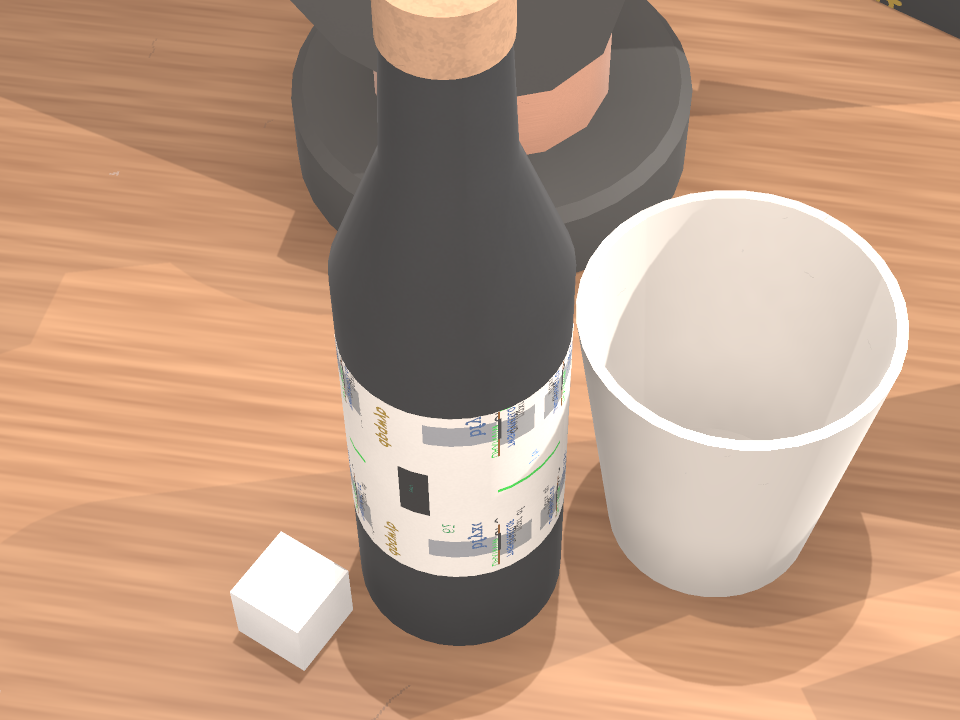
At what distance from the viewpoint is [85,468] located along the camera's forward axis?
578 millimetres

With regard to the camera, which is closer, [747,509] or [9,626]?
[747,509]

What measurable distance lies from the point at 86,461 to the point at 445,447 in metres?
0.168

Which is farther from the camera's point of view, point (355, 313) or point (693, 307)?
point (693, 307)

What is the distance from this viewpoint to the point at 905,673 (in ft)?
1.751

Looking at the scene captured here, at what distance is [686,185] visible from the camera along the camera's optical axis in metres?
0.647

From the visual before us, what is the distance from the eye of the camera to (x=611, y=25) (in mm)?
525

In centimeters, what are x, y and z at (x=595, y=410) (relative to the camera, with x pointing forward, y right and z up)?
(50.3, 3.1, -1.4)

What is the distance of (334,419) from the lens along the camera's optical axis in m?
0.589

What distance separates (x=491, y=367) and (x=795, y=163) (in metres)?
0.255

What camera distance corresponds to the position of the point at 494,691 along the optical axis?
0.531 meters

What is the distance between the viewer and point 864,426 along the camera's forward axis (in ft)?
1.574

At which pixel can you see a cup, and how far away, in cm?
(734, 364), 56.0 cm

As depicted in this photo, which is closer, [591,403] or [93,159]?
[591,403]

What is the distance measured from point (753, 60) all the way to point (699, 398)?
0.170m

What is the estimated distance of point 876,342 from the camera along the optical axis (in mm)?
504

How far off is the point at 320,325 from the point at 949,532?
211 mm

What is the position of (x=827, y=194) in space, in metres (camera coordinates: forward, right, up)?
(0.644, 0.121, 0.058)
